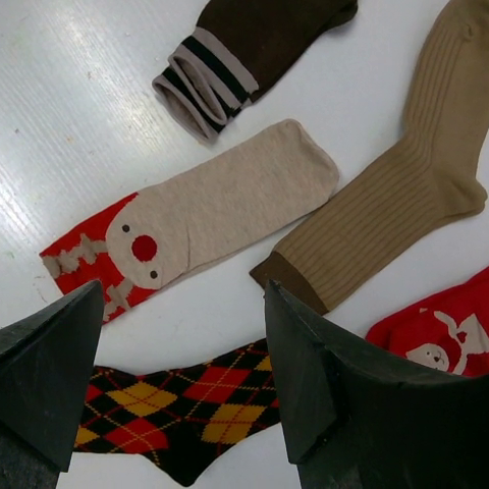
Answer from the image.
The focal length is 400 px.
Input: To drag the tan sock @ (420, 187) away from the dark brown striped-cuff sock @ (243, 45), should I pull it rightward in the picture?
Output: Yes
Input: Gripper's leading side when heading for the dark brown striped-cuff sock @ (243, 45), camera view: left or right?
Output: Right
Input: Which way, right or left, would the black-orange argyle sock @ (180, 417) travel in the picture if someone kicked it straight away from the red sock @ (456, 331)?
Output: Left
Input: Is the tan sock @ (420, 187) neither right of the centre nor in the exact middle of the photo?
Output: No
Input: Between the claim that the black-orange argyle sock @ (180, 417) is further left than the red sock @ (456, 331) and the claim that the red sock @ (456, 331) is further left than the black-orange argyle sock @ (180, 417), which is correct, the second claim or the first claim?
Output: The first claim
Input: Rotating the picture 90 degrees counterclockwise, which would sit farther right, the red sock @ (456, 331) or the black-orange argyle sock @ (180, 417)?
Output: The black-orange argyle sock
